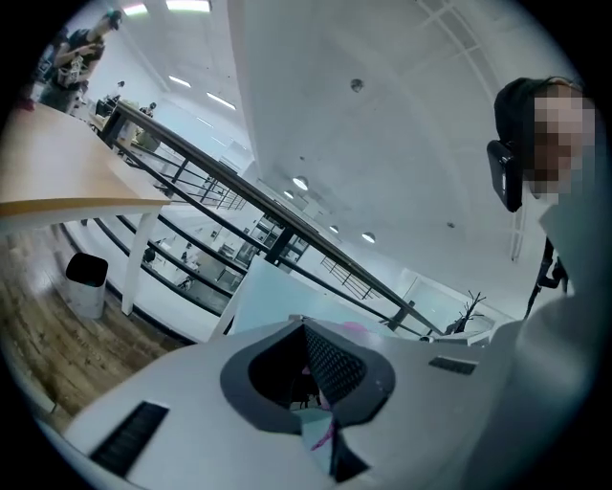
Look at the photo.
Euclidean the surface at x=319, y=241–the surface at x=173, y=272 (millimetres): 3734
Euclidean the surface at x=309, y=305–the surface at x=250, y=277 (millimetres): 268
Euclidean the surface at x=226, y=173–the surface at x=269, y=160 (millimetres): 4711
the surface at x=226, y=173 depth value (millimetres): 621
